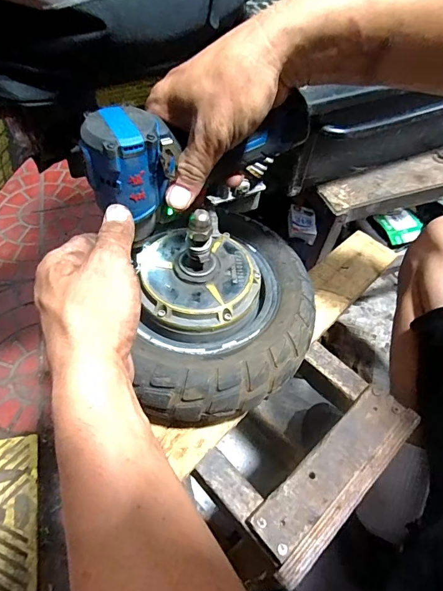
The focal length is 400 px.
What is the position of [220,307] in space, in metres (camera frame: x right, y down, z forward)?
(-0.002, 0.012, 0.369)

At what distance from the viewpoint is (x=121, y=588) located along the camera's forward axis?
16.4 cm

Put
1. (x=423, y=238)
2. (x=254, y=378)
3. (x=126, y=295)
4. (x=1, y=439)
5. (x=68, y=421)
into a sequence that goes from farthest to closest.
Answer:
(x=1, y=439) → (x=423, y=238) → (x=254, y=378) → (x=126, y=295) → (x=68, y=421)

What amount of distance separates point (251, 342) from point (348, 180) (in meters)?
0.385

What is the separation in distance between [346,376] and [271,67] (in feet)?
1.110

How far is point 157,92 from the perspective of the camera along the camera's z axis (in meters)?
0.301

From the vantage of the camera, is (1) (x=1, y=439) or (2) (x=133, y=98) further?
(1) (x=1, y=439)

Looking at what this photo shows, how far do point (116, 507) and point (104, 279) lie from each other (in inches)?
5.01

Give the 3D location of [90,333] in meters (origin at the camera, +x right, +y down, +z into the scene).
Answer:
(-0.077, 0.023, 0.232)

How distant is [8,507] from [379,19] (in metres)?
0.781

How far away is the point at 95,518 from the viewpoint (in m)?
0.182

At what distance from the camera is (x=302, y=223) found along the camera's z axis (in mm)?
1035

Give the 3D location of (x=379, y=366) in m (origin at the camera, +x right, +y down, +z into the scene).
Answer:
(0.336, 0.153, 0.871)

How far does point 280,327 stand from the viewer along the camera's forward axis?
0.380 metres

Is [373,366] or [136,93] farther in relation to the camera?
[373,366]

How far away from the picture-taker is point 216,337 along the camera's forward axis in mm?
382

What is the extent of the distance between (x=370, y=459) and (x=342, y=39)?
0.367 m

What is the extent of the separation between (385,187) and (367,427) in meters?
0.383

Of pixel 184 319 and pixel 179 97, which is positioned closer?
pixel 179 97

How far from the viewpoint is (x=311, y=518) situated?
0.367 metres

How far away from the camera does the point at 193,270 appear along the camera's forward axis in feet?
1.262

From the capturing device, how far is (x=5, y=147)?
0.436 m

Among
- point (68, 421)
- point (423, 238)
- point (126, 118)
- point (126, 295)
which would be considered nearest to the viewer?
point (68, 421)
